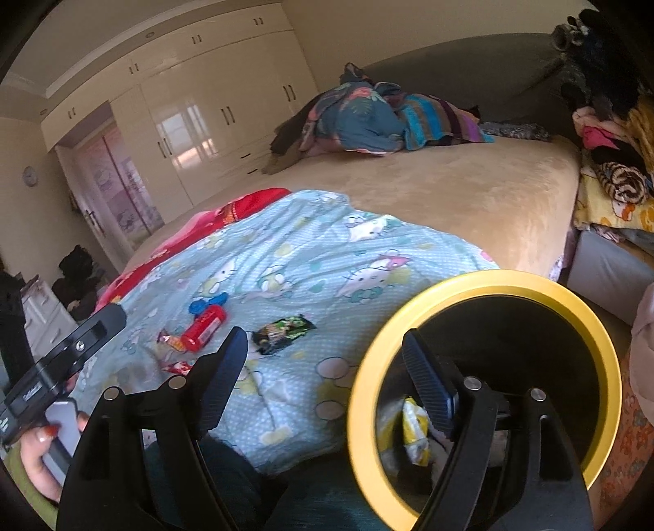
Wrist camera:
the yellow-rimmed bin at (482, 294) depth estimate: 22.8 centimetres
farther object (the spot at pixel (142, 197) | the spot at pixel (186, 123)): The spot at pixel (142, 197)
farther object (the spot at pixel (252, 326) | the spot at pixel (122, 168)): The spot at pixel (122, 168)
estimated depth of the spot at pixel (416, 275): 32.7 centimetres
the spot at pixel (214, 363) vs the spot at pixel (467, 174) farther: The spot at pixel (467, 174)
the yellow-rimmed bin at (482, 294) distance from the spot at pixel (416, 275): 10.9 centimetres
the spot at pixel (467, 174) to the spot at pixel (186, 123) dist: 282.7 centimetres
